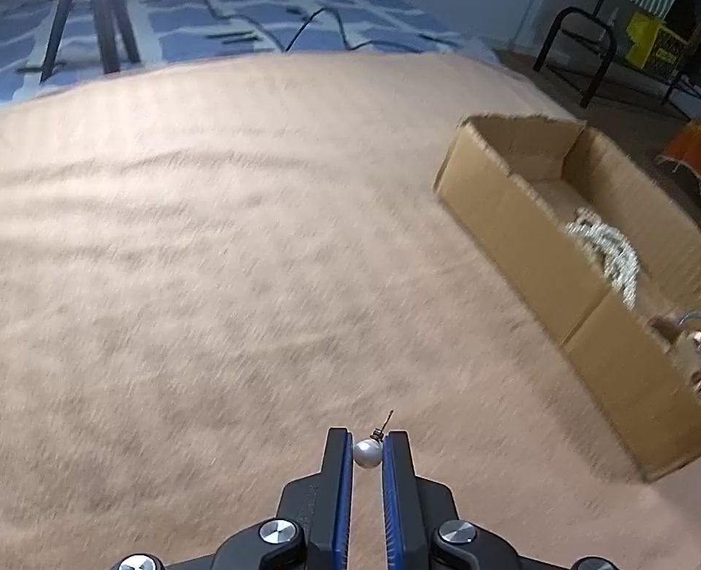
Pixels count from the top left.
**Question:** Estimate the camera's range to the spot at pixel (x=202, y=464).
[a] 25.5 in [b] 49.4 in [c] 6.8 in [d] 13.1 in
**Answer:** c

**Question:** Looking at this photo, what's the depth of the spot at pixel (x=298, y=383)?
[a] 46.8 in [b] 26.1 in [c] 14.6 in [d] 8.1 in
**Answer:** d

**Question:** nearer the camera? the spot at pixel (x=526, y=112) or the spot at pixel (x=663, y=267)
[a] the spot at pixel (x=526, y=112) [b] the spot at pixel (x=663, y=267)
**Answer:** b

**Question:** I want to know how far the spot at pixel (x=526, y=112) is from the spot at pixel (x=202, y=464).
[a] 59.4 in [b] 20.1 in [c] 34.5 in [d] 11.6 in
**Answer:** b

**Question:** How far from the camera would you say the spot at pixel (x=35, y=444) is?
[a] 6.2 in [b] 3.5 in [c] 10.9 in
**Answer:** a

